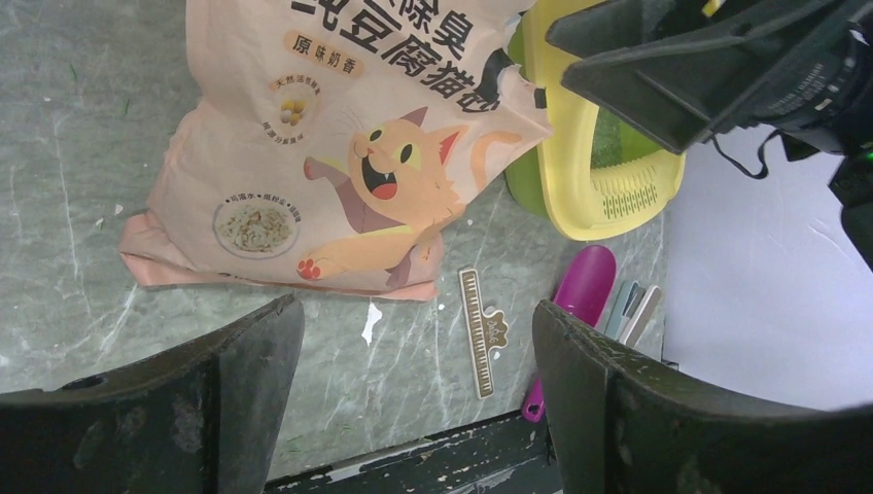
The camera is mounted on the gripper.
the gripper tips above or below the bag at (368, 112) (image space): below
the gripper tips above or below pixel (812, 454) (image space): above
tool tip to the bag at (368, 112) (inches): 6
